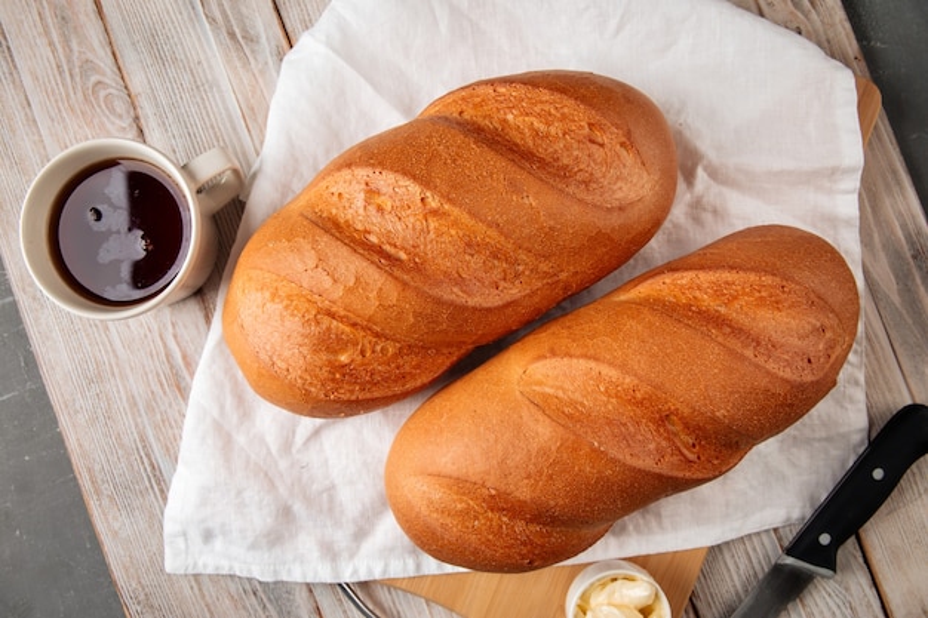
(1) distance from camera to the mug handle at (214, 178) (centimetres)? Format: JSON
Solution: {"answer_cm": 48.7}
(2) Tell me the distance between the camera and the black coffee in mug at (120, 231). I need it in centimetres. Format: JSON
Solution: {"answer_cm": 46.0}
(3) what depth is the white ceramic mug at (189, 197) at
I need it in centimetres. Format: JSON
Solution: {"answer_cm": 45.2}
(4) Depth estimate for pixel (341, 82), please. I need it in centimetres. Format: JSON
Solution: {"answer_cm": 51.0}
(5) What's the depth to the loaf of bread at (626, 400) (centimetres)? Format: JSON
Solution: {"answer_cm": 44.1}
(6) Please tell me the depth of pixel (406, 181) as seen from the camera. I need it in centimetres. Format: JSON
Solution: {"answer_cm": 44.3}
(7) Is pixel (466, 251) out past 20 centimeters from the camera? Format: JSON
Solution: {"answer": true}
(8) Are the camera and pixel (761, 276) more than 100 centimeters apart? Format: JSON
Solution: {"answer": false}
